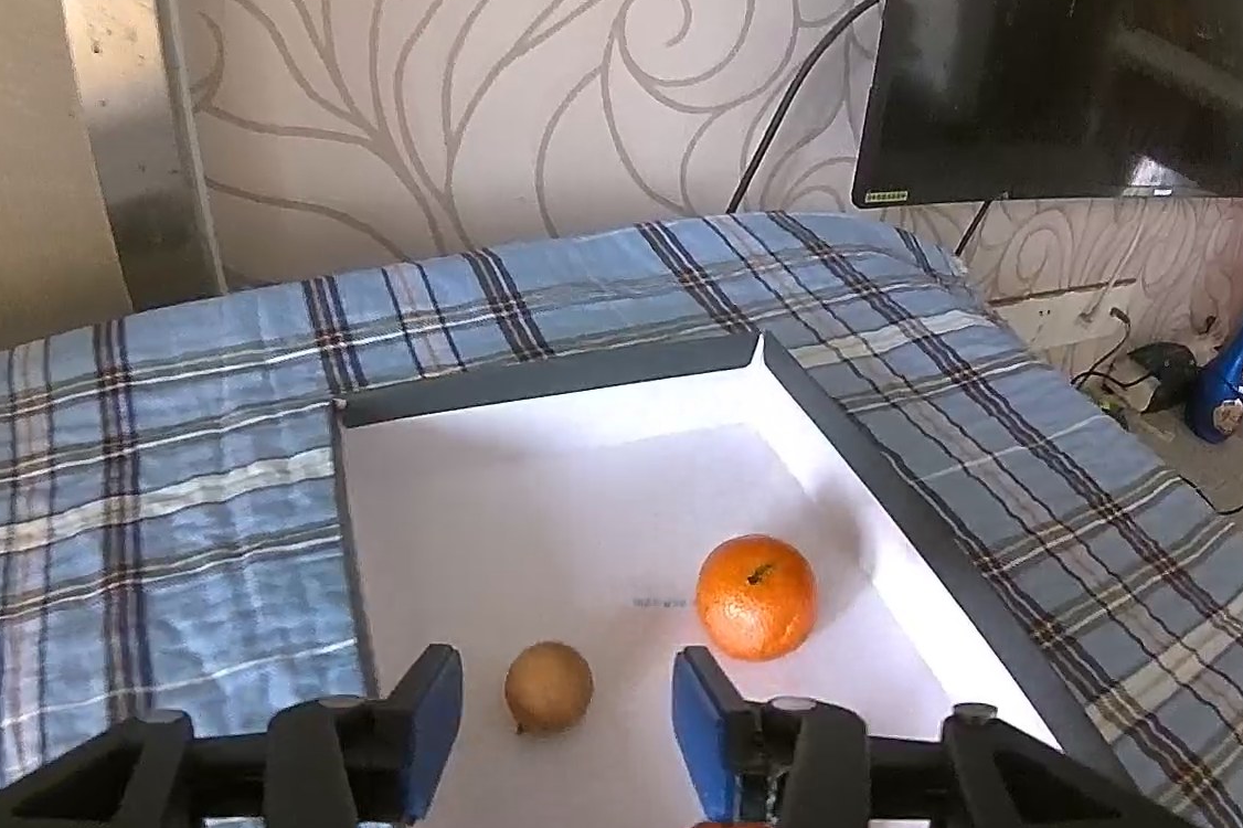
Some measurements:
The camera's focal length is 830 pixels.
The span of the small tan fruit at (549, 685) from edge to edge is 2.4cm.
